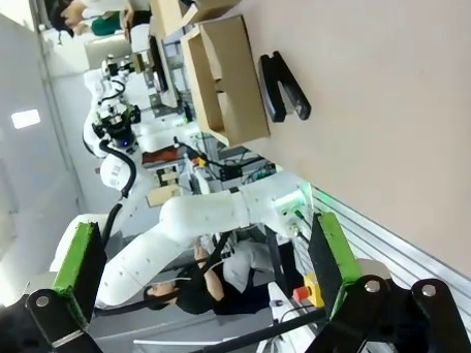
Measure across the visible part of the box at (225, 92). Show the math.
Real size ≈ 23.4 cm
Opposite edges: (209, 22), (237, 143)
Apparent size = √((237 − 209)² + (143 − 22)²) = 124 px
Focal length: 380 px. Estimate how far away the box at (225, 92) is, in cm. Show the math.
Distance = focal length × real size ÷ apparent size = 380 × 23.4 ÷ 124 = 71.7 cm
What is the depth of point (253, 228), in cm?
276.9
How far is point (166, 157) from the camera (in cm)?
334.3
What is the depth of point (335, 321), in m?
0.082
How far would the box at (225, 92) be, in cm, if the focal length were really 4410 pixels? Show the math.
Distance = focal length × real size ÷ apparent size = 4410 × 23.4 ÷ 124 = 832.2 cm
